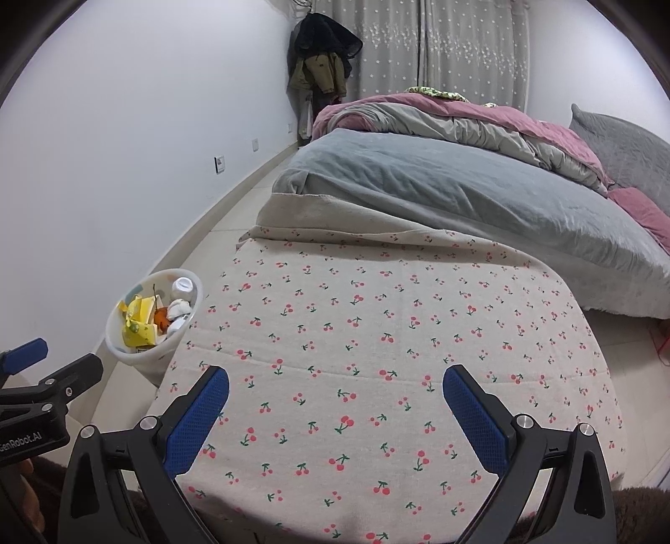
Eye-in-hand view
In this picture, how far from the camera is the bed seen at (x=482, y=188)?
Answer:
I'd say 37.0 cm.
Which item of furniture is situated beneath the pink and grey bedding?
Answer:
The bed is beneath the pink and grey bedding.
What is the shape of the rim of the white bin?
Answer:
The rim of the bin is round.
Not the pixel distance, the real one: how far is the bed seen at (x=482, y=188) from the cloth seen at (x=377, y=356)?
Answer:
Somewhere around 34.6 cm.
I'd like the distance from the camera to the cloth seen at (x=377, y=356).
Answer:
That's 25.6 cm.
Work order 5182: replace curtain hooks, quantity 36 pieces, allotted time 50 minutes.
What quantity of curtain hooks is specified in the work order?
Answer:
36 pieces
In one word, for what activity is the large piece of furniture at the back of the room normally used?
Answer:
Sleeping
